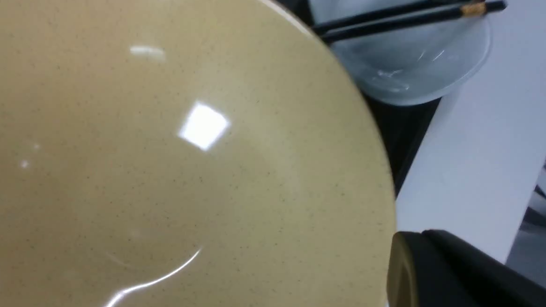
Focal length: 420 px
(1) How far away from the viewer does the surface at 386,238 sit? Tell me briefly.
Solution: I'd say 19.8 centimetres.
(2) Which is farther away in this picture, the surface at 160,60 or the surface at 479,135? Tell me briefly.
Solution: Probably the surface at 479,135.
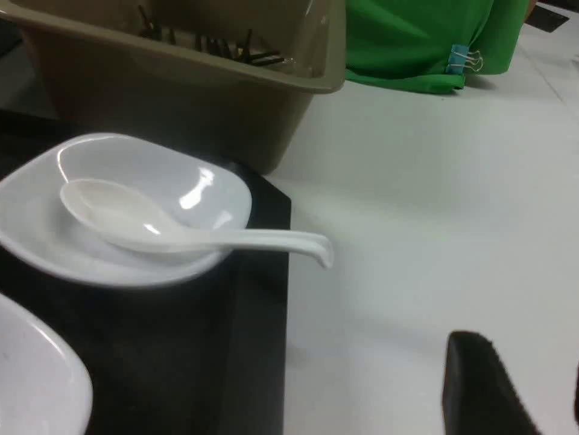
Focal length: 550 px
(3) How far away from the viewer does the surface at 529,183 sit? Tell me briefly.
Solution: I'd say 50.4 centimetres.
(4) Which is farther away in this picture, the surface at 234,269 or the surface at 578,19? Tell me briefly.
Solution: Probably the surface at 578,19.
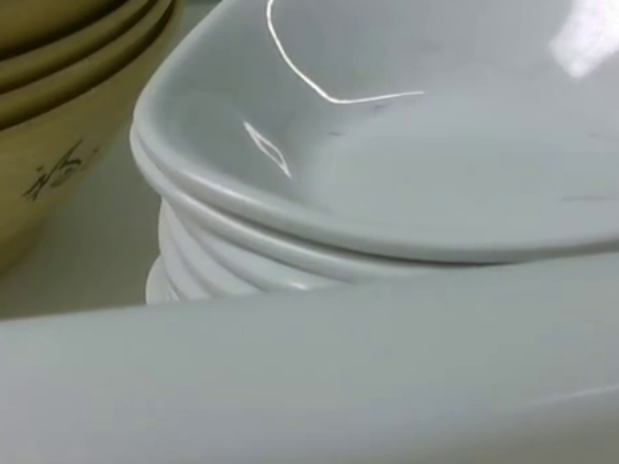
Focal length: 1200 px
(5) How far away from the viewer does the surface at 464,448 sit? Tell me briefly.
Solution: I'd say 12.8 centimetres.
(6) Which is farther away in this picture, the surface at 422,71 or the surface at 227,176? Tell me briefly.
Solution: Probably the surface at 422,71.
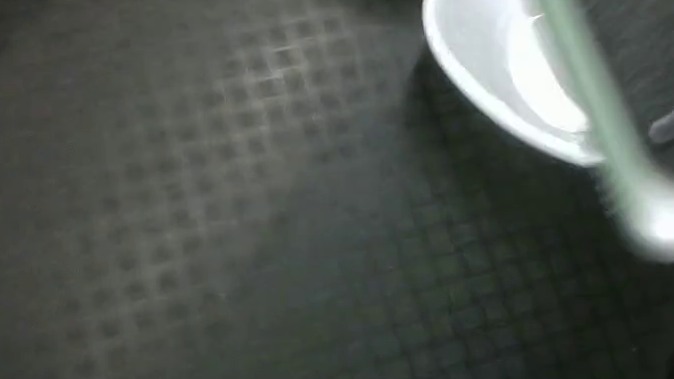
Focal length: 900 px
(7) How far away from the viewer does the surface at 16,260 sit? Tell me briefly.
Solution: I'd say 31.0 centimetres.
